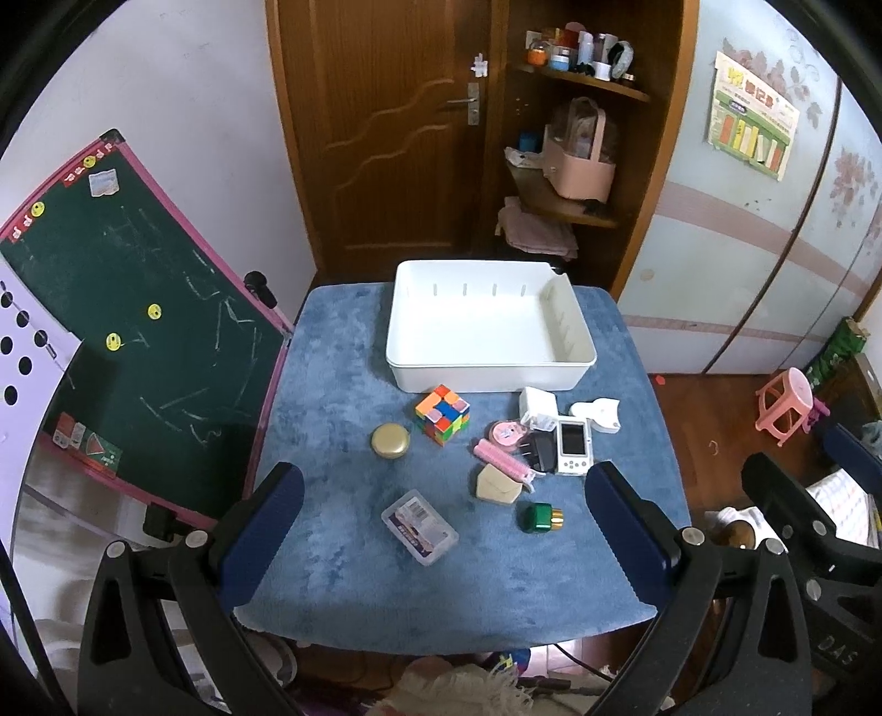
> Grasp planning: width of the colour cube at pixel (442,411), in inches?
Probably around 2.7 inches.
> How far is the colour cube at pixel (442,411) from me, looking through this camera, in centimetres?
I'd estimate 43.7 centimetres.
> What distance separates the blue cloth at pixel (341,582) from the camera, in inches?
Maybe 13.7 inches.
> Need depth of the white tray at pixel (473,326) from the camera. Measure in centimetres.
Somewhere near 58.4 centimetres.
